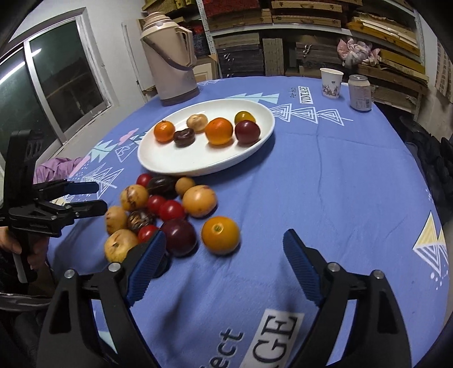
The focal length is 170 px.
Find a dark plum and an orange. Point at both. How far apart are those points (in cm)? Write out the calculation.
Dark plum: at (179, 236), depth: about 15.9 cm
Orange: at (221, 235), depth: about 14.8 cm
Gap in the image plane: about 4.1 cm
Depth gap = 15.9 - 14.8 = 1.1 cm
Total distance = sqrt(gap in the image plane^2 + depth gap^2) = sqrt(4.1^2 + 1.1^2) = 4.2 cm
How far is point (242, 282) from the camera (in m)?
0.143
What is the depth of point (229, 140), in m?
0.296
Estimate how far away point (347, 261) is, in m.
0.128
